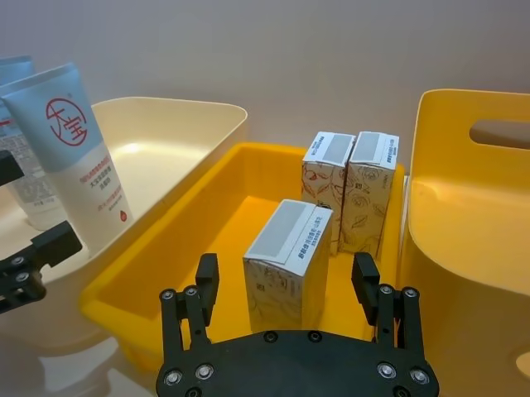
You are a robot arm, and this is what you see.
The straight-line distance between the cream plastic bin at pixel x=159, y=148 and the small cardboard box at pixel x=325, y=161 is 0.354 m.
